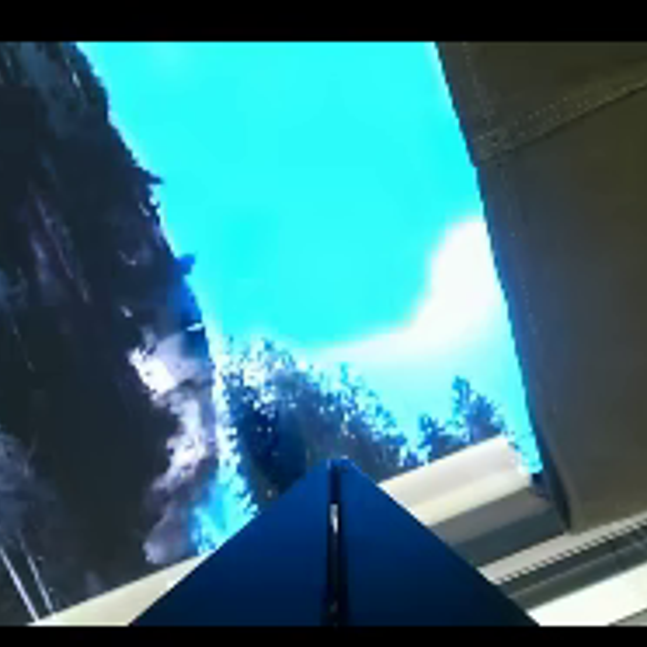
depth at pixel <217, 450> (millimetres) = 381
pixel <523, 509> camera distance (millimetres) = 424
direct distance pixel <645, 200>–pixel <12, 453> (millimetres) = 311
